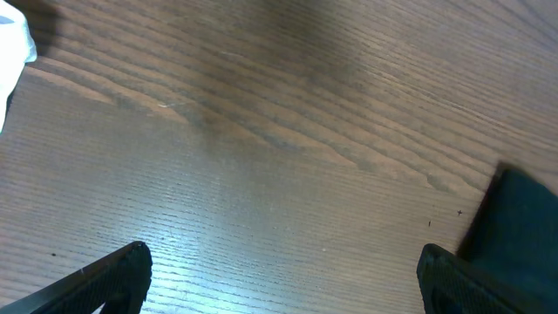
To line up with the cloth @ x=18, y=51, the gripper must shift left.
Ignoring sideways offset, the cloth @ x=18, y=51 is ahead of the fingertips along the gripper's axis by 13.0cm.
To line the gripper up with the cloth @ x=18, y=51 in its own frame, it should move 17.7cm to the left and 5.3cm up.
